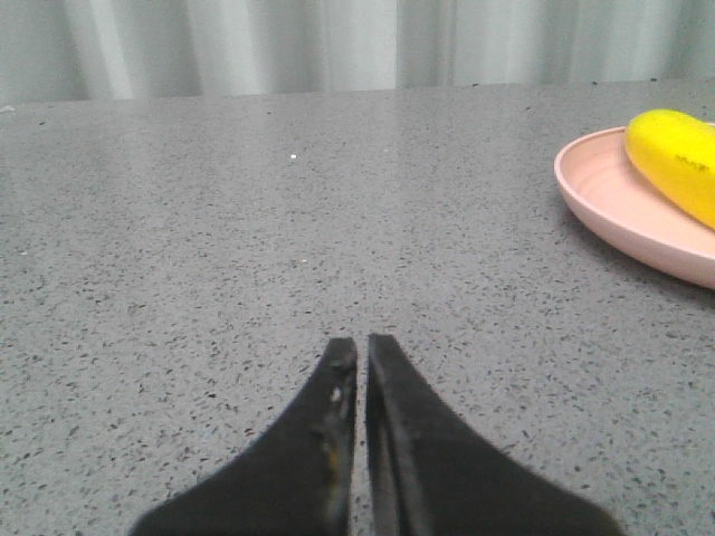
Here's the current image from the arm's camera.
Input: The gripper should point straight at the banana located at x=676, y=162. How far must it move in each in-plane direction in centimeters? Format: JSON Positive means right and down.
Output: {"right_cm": 17.0, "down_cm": -1.0}
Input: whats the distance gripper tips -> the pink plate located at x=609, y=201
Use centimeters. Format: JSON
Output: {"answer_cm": 25.4}
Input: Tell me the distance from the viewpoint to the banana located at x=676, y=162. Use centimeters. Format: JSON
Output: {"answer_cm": 29.1}
